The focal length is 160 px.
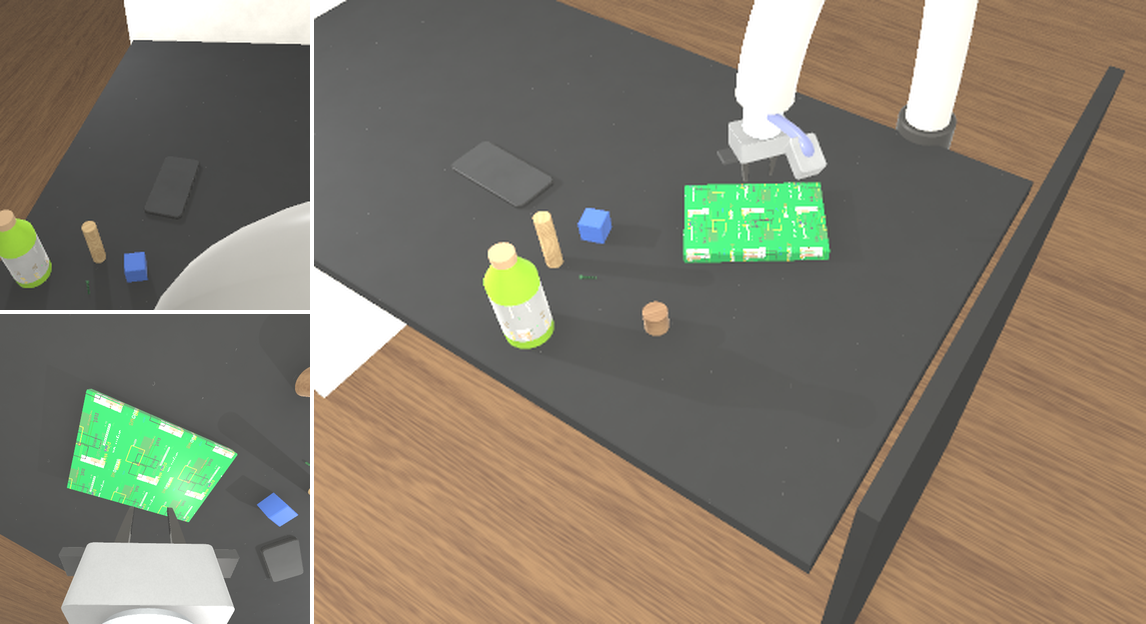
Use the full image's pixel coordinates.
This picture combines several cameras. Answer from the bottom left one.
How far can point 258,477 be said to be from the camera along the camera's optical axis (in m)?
0.25

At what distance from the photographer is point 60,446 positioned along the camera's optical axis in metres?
0.21

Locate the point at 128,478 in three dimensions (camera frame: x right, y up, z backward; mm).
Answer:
(-37, -13, -222)

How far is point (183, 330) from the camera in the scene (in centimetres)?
16.0

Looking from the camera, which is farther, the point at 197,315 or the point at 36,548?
the point at 36,548

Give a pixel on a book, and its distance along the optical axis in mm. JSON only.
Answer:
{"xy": [143, 459], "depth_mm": 209}

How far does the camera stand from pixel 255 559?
362mm

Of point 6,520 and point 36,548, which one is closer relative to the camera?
point 6,520

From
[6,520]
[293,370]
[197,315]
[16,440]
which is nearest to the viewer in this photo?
[197,315]

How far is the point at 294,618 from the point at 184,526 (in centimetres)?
63.3

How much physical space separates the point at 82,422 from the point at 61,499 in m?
0.14

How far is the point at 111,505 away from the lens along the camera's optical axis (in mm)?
266

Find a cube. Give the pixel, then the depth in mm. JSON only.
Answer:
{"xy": [277, 510], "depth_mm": 247}

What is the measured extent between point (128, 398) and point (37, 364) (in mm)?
98

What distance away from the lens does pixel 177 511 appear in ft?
0.84

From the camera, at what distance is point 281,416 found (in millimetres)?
206

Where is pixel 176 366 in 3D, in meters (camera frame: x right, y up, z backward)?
(0.024, 0.112, -0.175)

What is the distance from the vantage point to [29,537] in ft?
0.97

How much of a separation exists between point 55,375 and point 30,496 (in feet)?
0.60

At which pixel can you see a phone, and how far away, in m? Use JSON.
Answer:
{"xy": [283, 559], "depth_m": 0.351}
